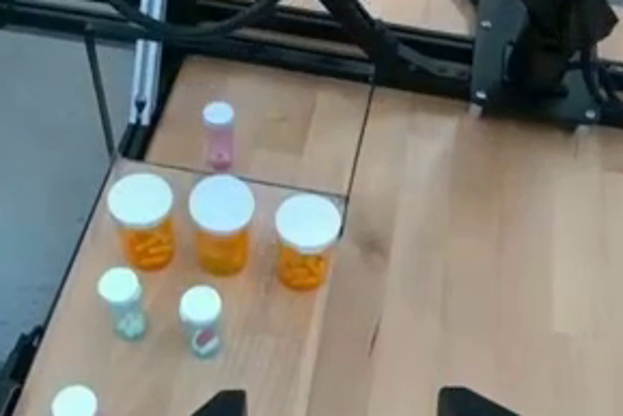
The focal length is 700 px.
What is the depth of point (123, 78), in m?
0.716
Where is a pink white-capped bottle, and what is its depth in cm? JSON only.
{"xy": [218, 113], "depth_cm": 60.3}
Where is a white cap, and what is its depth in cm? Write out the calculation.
Position in the image: (141, 195)
Edge pixels: (108, 200), (171, 200)
Span in the image = 171 - 108 = 63 px
True span: about 4.4 cm
Depth = focal length * true span / span in the image = 700 * 4.4 / 63 = 48.9 cm
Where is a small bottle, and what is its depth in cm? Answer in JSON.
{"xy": [199, 311], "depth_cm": 45.3}
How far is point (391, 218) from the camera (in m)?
0.628
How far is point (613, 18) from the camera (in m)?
0.626
